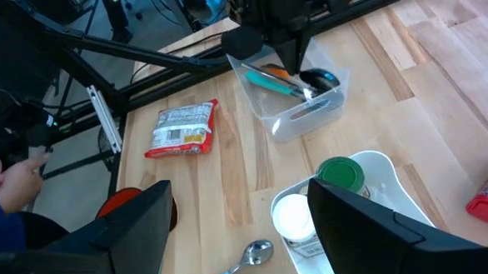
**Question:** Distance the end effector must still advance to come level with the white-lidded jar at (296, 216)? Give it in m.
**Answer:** 0.124 m

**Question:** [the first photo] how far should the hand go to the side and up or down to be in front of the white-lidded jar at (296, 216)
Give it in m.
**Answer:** 0.062 m to the right, then 0.097 m down

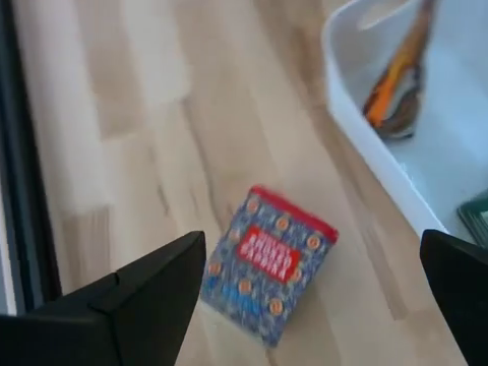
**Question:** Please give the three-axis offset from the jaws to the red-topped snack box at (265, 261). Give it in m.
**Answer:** 0.022 m to the left, then 0.058 m down, then 0.078 m forward

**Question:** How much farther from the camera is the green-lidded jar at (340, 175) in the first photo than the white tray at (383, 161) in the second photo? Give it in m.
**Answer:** 0.044 m

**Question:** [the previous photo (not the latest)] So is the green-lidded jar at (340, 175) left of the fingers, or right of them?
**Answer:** Right

